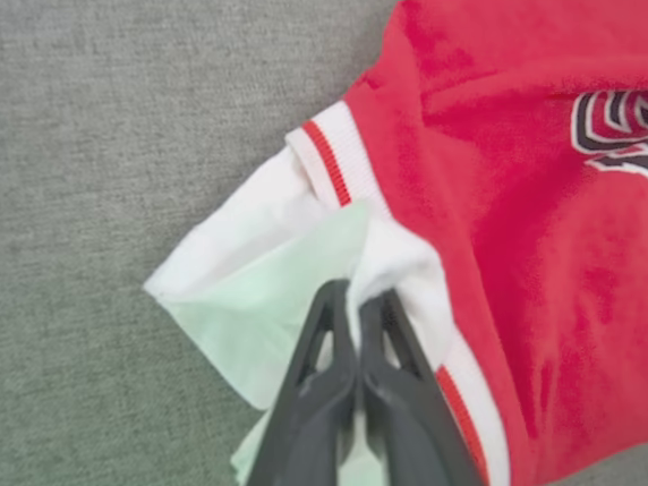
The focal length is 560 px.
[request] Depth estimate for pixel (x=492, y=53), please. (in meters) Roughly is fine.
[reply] About 0.17 meters.
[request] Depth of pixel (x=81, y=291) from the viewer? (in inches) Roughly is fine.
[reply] It's 5 inches away.
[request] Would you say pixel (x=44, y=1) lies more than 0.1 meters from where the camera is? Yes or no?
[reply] Yes.
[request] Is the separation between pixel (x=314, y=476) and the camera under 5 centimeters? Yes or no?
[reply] No.
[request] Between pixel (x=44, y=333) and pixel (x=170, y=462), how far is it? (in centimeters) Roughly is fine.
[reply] Just about 4 centimeters.
